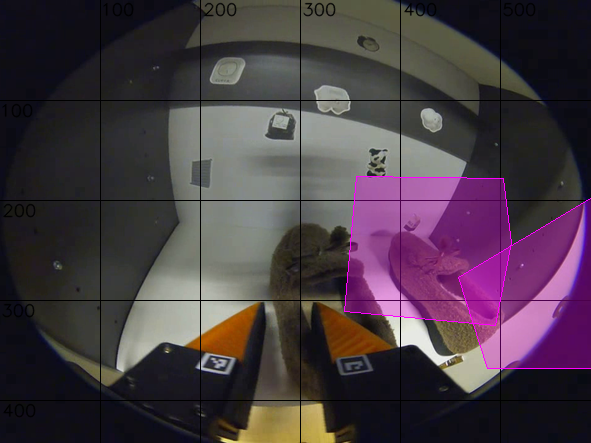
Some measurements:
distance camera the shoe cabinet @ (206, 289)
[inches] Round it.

7 in

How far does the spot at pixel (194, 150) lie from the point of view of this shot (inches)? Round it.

8 in

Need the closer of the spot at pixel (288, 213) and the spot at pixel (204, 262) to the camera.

the spot at pixel (204, 262)

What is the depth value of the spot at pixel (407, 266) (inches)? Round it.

8 in

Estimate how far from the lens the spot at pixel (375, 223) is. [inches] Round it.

12 in

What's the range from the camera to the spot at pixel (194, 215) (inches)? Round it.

11 in

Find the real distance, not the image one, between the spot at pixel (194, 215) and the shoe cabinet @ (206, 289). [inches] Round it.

6 in

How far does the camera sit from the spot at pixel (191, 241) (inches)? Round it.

9 in

